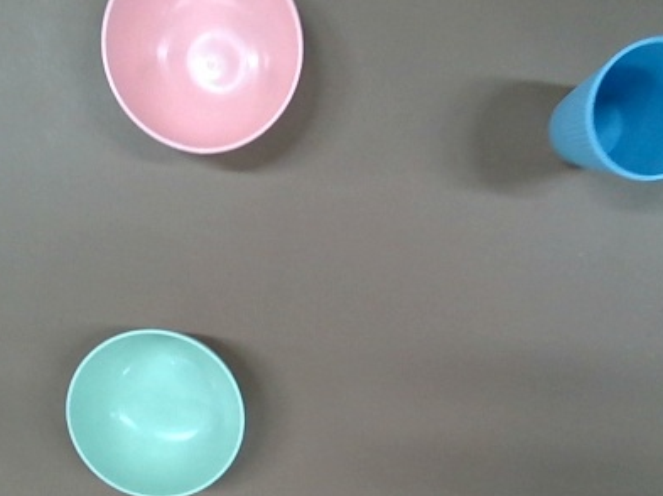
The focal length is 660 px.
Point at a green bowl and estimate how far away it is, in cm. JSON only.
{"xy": [154, 404], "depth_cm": 54.0}
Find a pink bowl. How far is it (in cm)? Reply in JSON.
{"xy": [201, 26], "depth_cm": 46.7}
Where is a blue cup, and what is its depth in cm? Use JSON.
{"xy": [645, 117], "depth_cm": 46.1}
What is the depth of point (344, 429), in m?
0.547
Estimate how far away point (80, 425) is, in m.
0.511
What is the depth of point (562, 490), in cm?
55.6
